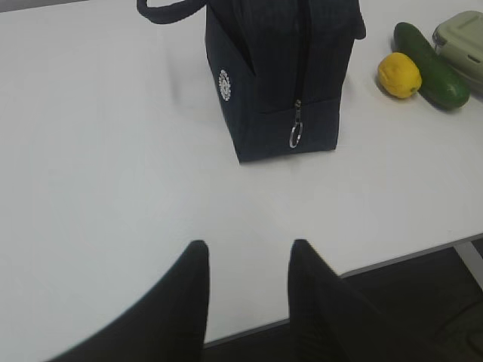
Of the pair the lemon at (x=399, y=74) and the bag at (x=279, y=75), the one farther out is the lemon.
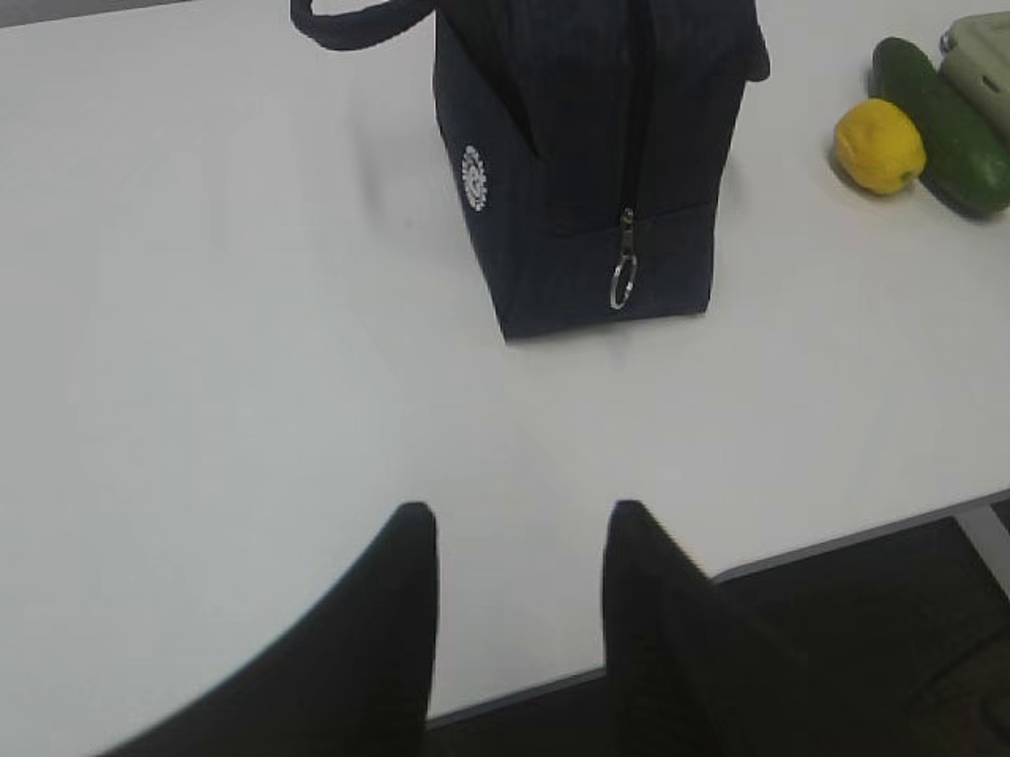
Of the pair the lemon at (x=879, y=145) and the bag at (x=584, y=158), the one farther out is the lemon.
